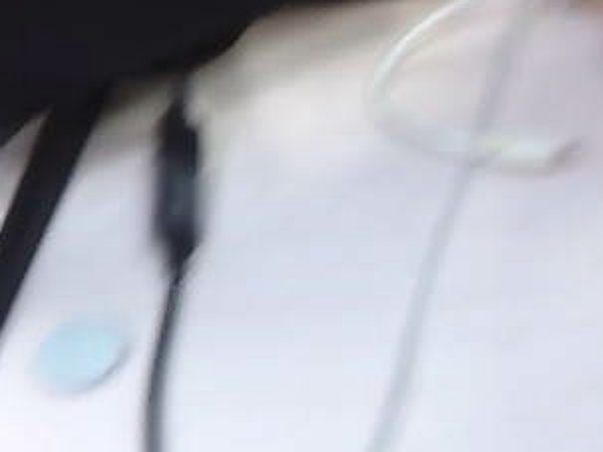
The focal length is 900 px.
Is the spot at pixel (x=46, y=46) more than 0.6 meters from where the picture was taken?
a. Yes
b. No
b. No
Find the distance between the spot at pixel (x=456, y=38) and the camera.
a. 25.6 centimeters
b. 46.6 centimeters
b. 46.6 centimeters
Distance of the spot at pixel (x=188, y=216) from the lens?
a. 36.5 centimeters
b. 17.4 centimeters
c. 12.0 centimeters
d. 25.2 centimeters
a. 36.5 centimeters
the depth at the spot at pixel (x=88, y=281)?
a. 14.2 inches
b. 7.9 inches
a. 14.2 inches
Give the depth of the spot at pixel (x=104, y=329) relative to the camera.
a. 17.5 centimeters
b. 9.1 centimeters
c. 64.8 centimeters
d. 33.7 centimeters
d. 33.7 centimeters
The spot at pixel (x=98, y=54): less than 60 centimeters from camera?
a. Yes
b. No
a. Yes
